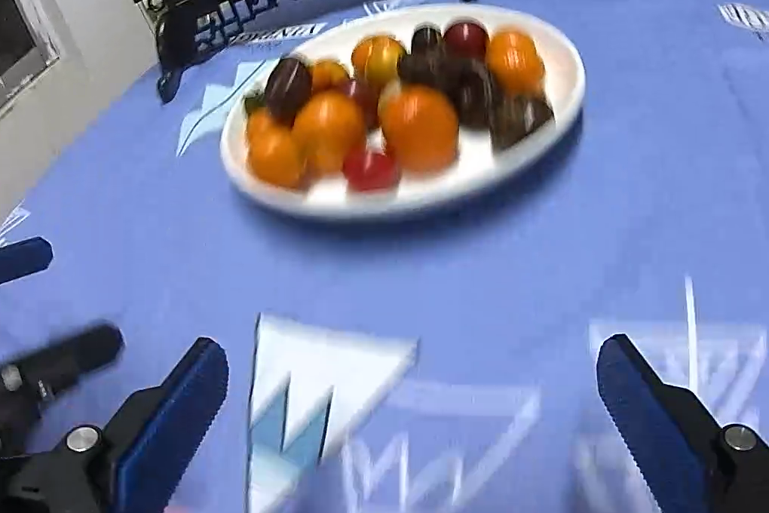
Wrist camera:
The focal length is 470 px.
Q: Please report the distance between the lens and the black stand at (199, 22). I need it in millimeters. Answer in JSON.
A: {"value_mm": 511}
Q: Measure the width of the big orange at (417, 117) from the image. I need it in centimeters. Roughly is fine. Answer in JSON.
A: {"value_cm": 4}
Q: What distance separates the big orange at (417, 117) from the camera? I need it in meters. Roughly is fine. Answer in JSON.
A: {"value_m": 0.26}
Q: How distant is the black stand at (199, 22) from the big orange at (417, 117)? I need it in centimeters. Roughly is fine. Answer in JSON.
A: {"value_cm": 42}
